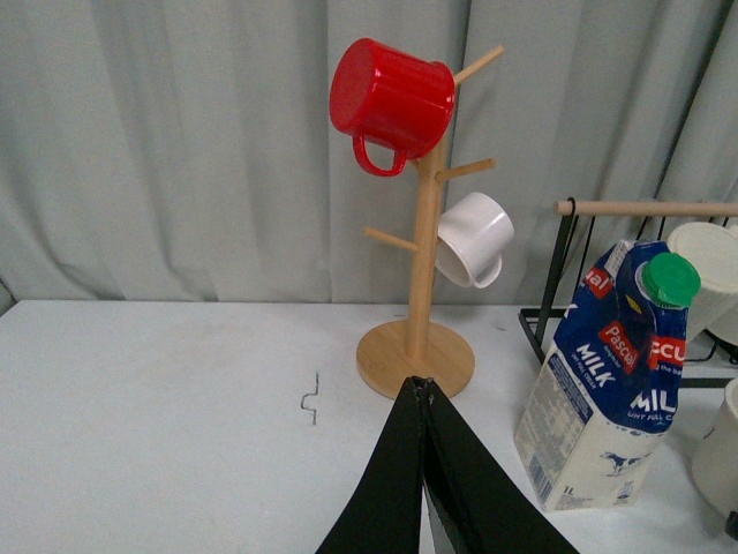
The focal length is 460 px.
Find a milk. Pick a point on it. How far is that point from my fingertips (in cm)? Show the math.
Where the fingertips would meet: pixel (409, 381), depth ≈ 10.2 cm
Milk: pixel (608, 381), depth ≈ 30.4 cm
Forward = object depth − fingertip depth = 30.4 − 10.2 = 20.2 cm
Right of the fingertips ≈ 15.0 cm
Down from the fingertips ≈ 4.3 cm
Straight-line distance = √(forward² + right² + down²) = √(20.2² + 15.0² + 4.3²) = 25.5 cm
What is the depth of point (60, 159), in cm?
46.1
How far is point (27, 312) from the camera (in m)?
0.571
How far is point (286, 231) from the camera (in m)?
0.514
